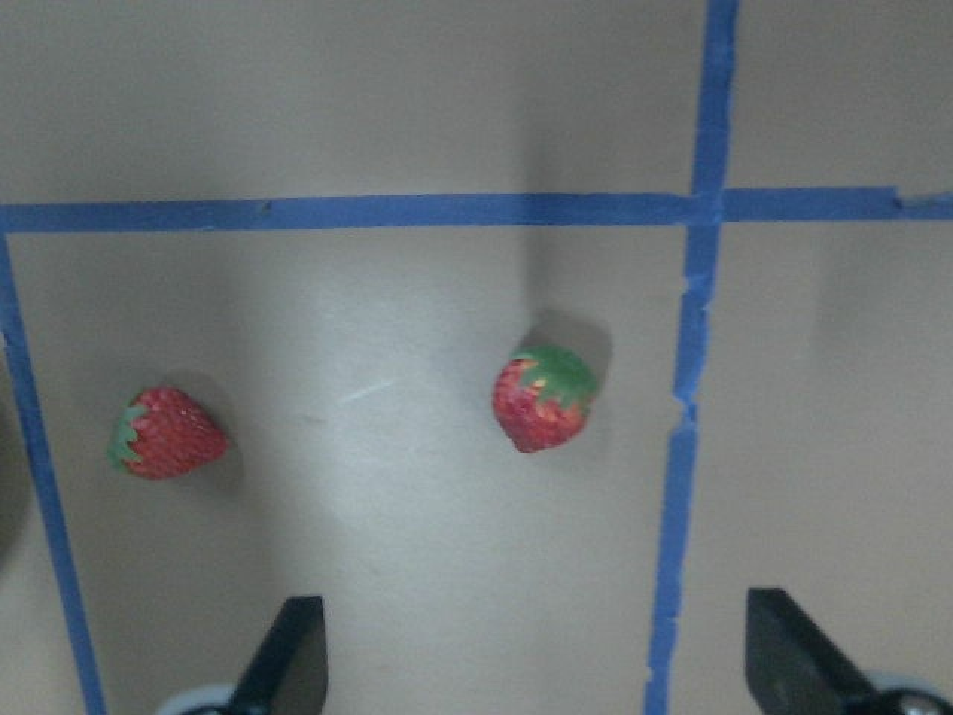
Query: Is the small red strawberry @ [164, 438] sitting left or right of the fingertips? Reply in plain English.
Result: Left, no doubt.
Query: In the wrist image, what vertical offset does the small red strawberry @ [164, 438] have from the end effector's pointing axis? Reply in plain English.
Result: 2.6 cm up.
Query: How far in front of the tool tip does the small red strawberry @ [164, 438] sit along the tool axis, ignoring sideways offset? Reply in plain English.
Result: 6.4 cm ahead.
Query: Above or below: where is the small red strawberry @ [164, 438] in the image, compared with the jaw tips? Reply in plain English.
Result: In the image, the small red strawberry @ [164, 438] is above the jaw tips.
